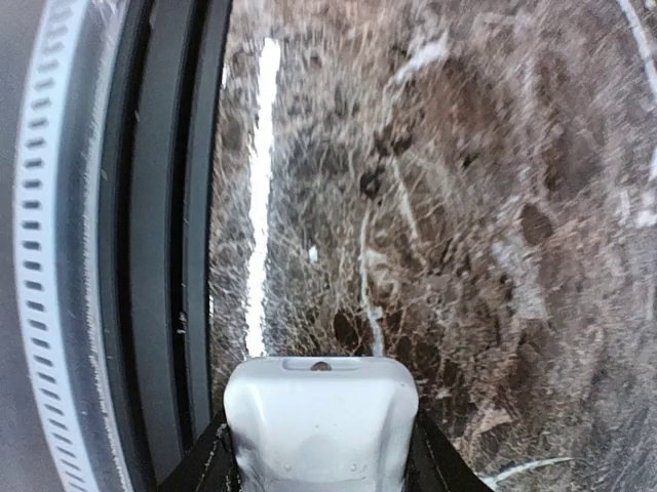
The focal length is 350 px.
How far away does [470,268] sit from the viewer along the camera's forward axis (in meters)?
0.125

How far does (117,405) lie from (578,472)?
0.811 ft

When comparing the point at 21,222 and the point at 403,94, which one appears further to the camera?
the point at 21,222

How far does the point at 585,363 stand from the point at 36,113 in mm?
300

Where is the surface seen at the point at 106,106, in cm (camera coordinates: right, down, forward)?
(-9.8, -6.5, 13.2)

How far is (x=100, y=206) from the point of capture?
5.40 inches

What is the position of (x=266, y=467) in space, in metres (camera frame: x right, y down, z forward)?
(-0.013, 0.055, 0.075)

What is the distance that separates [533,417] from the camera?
127 mm

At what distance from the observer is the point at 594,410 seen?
12.3 centimetres

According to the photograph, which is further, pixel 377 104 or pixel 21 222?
pixel 21 222

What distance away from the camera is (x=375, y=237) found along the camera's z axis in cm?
12.8

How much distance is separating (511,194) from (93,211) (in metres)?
0.177

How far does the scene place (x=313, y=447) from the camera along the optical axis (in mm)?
73

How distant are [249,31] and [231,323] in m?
0.121

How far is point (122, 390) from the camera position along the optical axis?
0.146m

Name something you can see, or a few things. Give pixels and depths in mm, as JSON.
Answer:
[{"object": "remote control", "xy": [320, 405], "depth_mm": 74}]

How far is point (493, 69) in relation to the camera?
0.381 ft
